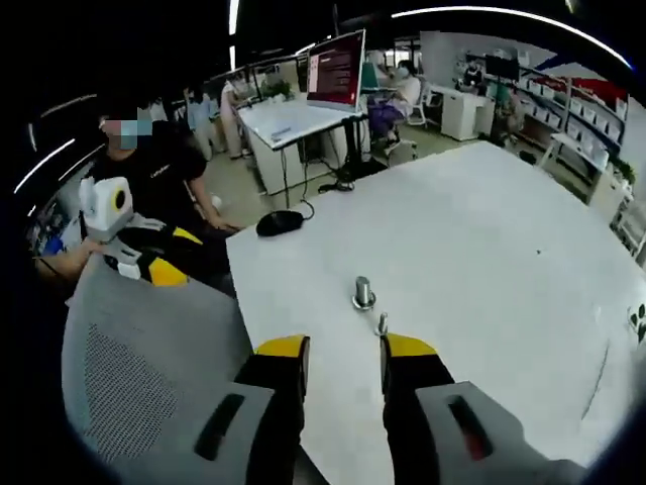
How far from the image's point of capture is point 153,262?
19.0 cm

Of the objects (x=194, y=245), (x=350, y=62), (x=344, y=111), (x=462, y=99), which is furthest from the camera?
(x=462, y=99)

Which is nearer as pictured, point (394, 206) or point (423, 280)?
point (423, 280)

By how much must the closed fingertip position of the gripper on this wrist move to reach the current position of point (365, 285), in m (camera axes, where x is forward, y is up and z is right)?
(0.150, -0.001, 0.029)

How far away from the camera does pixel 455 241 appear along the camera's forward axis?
15.21 inches

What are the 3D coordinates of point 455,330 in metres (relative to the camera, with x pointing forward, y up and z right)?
(0.268, -0.134, 0.182)

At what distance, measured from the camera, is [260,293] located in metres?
0.367

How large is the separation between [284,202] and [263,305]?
181.6 cm

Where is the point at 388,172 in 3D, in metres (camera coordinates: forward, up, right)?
(0.604, 0.212, 0.157)

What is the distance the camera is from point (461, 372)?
0.221 m

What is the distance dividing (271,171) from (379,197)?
1.753 meters

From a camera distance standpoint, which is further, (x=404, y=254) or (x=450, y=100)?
(x=450, y=100)

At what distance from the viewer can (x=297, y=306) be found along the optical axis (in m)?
0.340

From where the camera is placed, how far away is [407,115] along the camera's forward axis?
192.5 centimetres

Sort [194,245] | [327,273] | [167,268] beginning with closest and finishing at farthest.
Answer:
[167,268], [194,245], [327,273]

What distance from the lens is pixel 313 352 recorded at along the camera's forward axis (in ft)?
0.929

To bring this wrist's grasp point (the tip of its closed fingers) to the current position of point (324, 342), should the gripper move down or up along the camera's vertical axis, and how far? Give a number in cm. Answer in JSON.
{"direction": "down", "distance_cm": 9.1}

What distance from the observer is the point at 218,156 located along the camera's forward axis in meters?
3.844

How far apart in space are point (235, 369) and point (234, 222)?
1.949 metres

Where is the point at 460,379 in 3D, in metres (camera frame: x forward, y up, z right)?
(0.214, -0.190, 0.174)

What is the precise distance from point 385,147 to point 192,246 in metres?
2.435

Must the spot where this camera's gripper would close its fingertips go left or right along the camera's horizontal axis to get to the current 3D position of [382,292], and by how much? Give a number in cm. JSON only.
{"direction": "right", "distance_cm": 6.4}

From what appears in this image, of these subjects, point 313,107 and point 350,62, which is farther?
point 313,107

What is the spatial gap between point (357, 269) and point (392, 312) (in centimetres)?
10.2

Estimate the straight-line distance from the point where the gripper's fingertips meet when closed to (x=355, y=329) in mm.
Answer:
189

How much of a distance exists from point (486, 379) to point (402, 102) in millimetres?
2435

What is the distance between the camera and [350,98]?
477 mm
